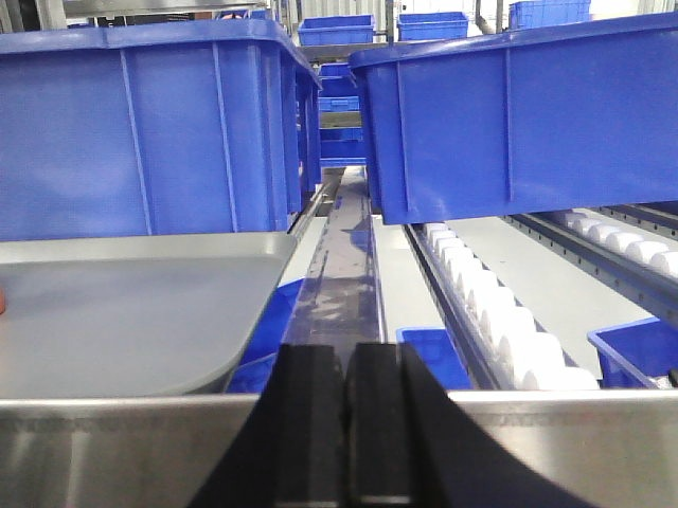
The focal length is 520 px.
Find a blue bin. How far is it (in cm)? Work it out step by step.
Location: (552, 116)
Edges: (513, 32), (531, 210)
Size in the image = √((531 − 513)² + (210 − 32)²) = 179 px
Physical size ≈ 17.0 cm
Distance from the camera = focal length × physical size ÷ size in the image = 520 × 17.0 ÷ 179 = 49.4 cm
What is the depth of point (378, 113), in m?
0.52
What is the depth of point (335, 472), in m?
0.07
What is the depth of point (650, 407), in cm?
15.0
